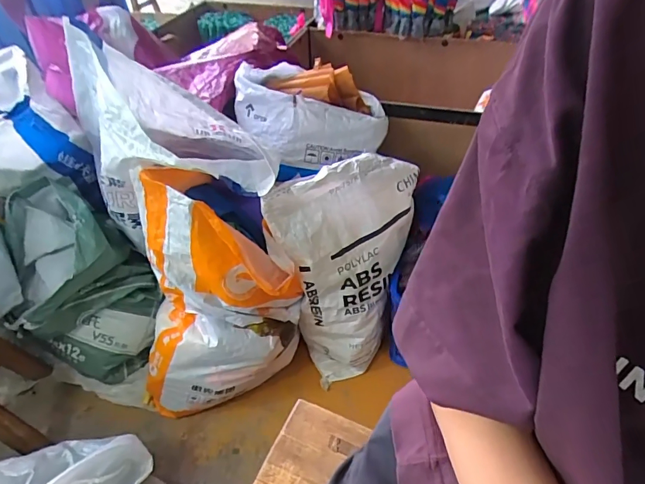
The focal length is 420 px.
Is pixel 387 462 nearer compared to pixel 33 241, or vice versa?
pixel 387 462

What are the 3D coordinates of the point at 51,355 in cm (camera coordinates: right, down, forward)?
(-78.1, 32.8, 122.1)

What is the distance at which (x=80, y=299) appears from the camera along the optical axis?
1108mm

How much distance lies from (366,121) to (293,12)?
3.666ft

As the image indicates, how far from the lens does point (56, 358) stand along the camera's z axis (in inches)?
48.10

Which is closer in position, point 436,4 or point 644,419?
point 644,419

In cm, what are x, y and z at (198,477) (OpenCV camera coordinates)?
(-30.8, 58.1, 104.9)

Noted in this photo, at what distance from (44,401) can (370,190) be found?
1.057 m

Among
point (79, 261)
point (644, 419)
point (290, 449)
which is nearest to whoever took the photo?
point (644, 419)

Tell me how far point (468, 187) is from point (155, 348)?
1018 millimetres

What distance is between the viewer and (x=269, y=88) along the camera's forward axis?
1111mm

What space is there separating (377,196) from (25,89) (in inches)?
35.41

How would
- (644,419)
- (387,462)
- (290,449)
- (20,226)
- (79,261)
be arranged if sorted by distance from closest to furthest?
1. (644,419)
2. (387,462)
3. (290,449)
4. (79,261)
5. (20,226)

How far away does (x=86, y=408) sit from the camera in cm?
114.0

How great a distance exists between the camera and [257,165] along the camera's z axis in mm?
1025

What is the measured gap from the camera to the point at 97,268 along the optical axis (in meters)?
1.103

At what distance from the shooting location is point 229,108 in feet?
3.875

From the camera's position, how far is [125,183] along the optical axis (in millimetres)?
957

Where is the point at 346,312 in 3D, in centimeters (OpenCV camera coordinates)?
(6.2, 17.9, 108.7)

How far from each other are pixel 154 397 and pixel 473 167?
1125 mm

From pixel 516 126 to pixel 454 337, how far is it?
136mm

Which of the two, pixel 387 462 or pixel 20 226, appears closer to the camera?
pixel 387 462

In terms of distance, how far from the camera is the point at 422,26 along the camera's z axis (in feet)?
5.058
